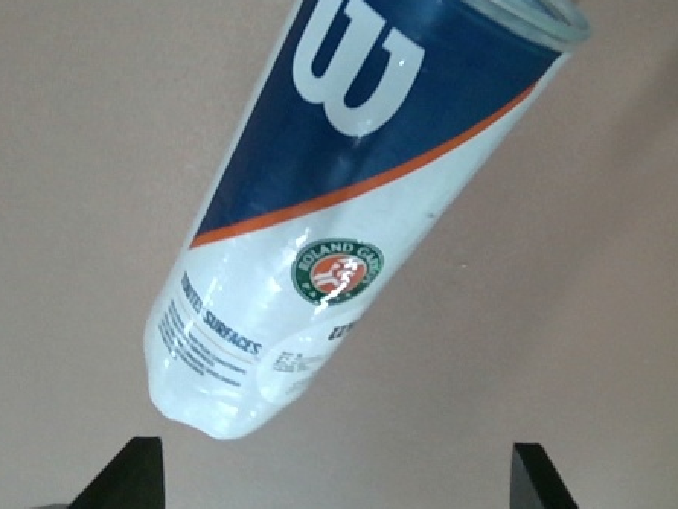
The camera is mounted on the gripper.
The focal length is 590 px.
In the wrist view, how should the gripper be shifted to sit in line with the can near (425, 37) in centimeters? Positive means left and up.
-2.2, 11.4
